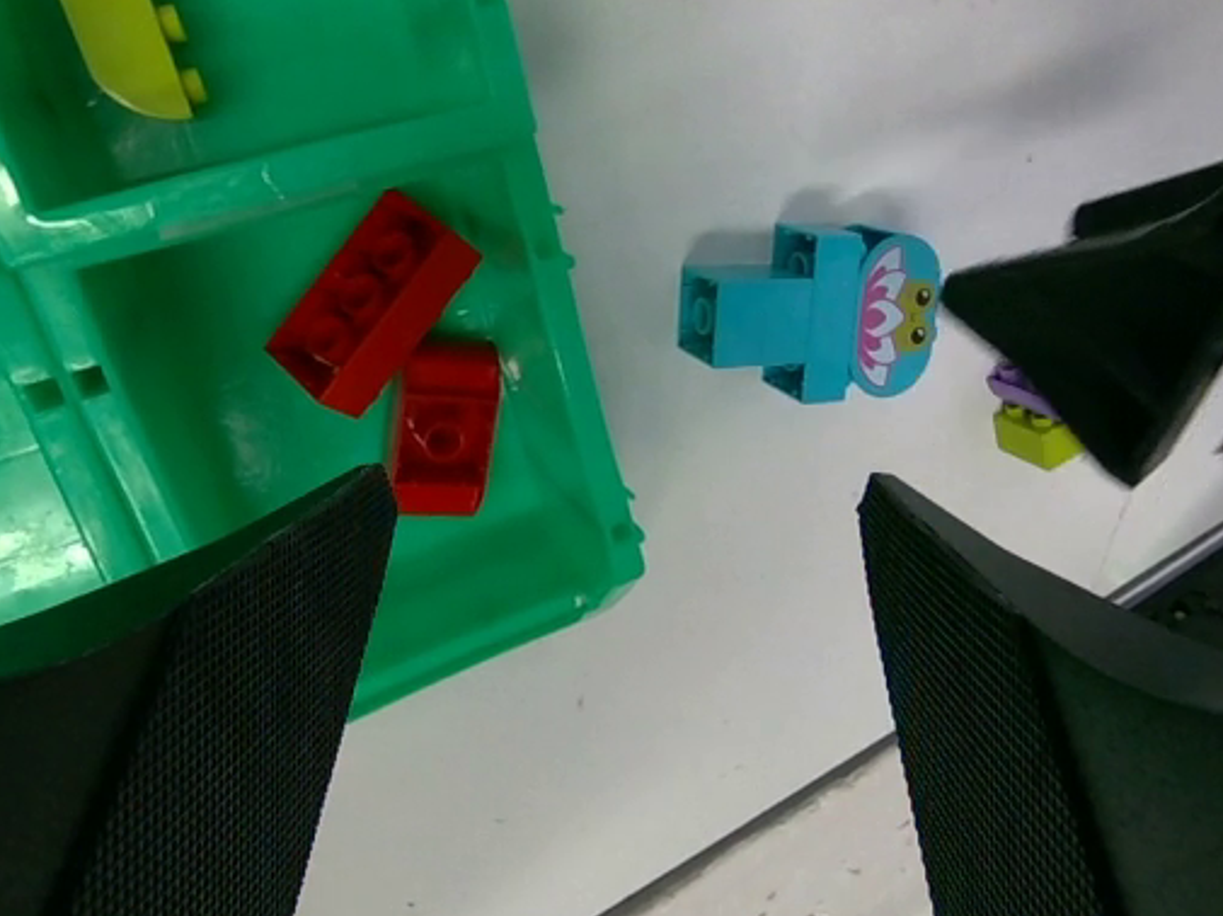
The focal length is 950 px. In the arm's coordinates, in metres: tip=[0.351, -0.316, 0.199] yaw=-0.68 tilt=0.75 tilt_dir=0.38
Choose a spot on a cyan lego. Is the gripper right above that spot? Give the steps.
Cyan lego: pixel (839, 311)
Spot straight below the gripper: (434, 316)
Error right in the image ~ 0.147 m
Error up in the image ~ -0.008 m
Image right, in the arm's axes = (cos(yaw), sin(yaw)) = (cos(-0.68), sin(-0.68)) = (0.778, -0.629)
Image up, in the arm's axes = (-sin(yaw), cos(yaw)) = (0.629, 0.778)
Move = error right * image right + error up * image up = 0.147 * (0.778, -0.629) + (-0.008) * (0.629, 0.778) = (0.109, -0.099) m
Target = tip + move = (0.351, -0.316) + (0.109, -0.099) = (0.460, -0.415) m
Distance to move = sqrt(0.109**2 + (-0.099)**2) = 0.147 m
Lined up (within 0.02 m)? 0.147 >= 0.02, so no
